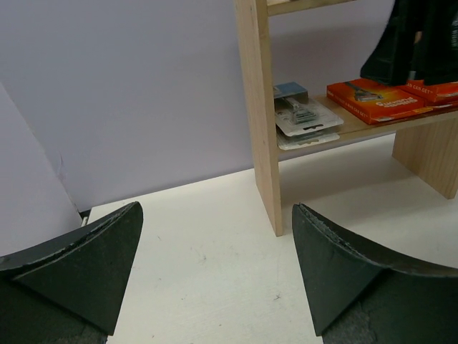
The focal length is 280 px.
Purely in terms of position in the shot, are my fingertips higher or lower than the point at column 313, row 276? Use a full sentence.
In the shot, the fingertips appear higher than the point at column 313, row 276.
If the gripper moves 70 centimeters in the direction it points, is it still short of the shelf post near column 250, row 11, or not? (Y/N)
N
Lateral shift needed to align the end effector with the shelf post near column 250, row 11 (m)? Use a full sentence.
The lateral move that lines the hand up with the shelf post near column 250, row 11 is 0.032 meters to the right.
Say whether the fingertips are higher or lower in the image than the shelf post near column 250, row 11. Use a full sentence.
The fingertips are lower in the image.
